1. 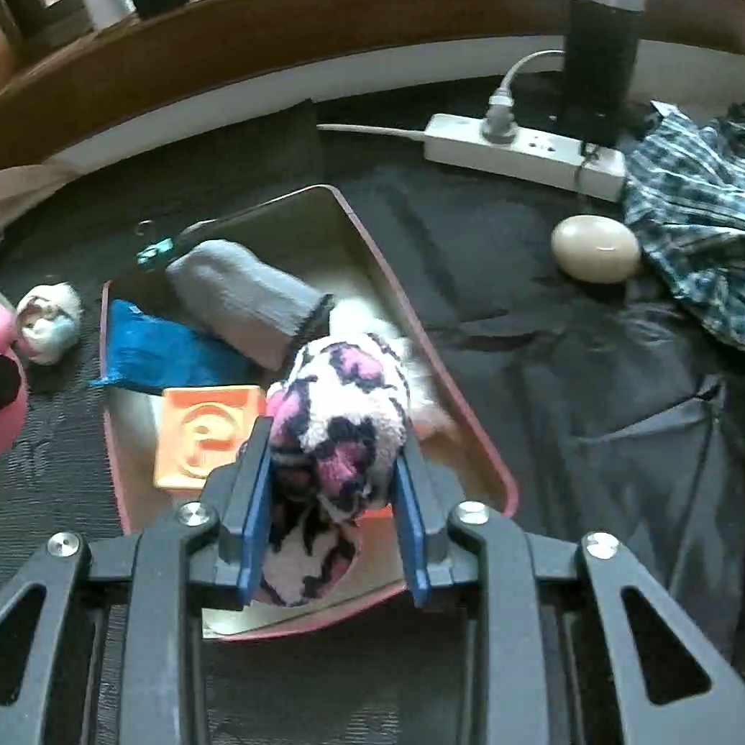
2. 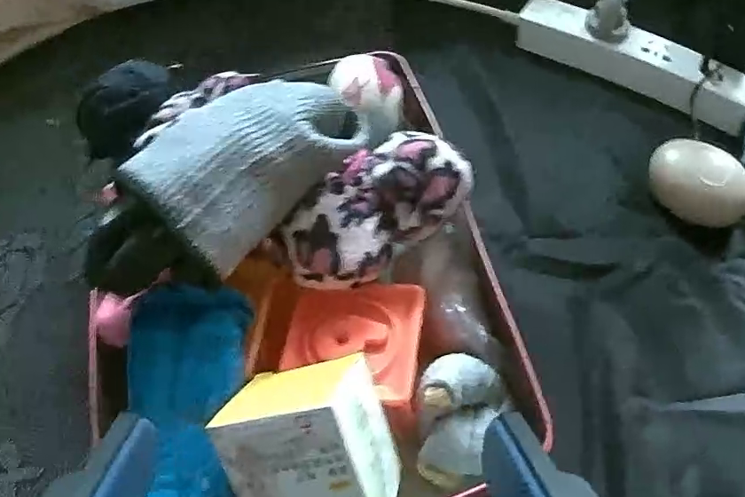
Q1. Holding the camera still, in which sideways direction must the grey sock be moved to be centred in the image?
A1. right

